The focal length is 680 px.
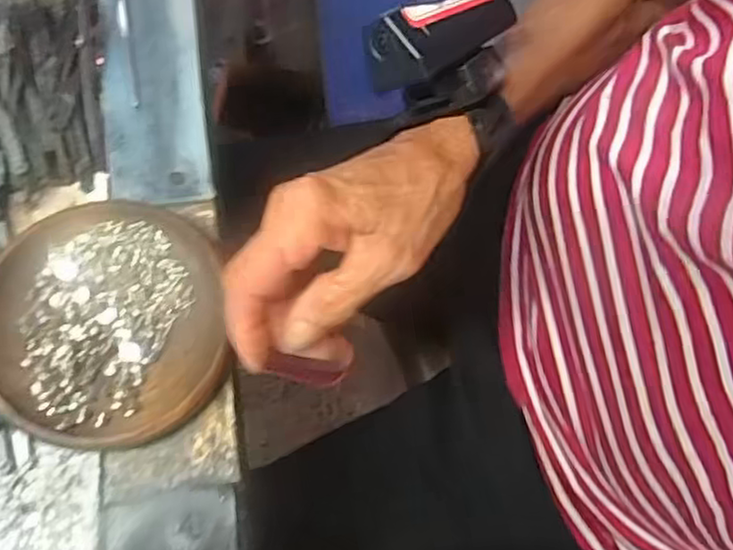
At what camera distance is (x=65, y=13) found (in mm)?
363

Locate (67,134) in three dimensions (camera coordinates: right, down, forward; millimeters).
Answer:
(-151, -71, 334)

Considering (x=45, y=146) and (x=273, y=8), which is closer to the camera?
(x=45, y=146)

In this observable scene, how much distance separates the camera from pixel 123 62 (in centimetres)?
35.9

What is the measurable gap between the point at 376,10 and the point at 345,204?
843 millimetres

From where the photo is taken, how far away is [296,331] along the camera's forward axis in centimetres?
27.8

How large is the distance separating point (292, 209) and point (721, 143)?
6.37 inches

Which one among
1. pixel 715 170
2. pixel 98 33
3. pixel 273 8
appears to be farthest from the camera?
pixel 273 8

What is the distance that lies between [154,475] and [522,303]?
215mm

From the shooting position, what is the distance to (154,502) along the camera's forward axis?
11.17 inches

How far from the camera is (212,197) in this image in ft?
1.126

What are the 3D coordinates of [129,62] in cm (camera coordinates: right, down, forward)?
(-12.8, -11.4, 36.0)

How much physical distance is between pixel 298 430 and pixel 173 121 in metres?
0.242

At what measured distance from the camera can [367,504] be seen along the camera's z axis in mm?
459

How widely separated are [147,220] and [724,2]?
268mm

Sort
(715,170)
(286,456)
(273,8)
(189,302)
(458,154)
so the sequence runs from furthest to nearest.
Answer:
1. (273,8)
2. (286,456)
3. (189,302)
4. (458,154)
5. (715,170)

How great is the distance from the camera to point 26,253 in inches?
12.27

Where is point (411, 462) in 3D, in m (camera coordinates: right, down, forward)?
(0.032, 0.133, 0.486)

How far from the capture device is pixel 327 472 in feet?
1.565

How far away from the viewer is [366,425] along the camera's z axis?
50.6 cm

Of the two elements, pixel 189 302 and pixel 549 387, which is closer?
pixel 189 302

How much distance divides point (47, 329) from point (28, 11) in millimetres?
189

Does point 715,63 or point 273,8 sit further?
point 273,8
